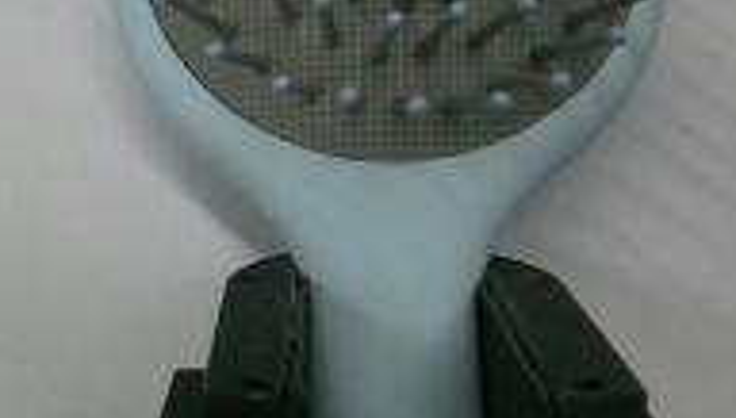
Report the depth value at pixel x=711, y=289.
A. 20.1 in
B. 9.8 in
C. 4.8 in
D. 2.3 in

C

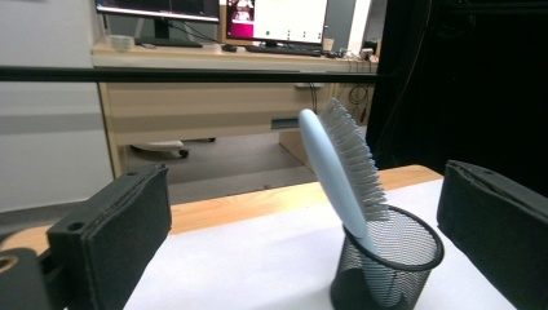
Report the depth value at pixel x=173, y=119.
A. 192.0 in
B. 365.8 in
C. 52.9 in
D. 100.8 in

C

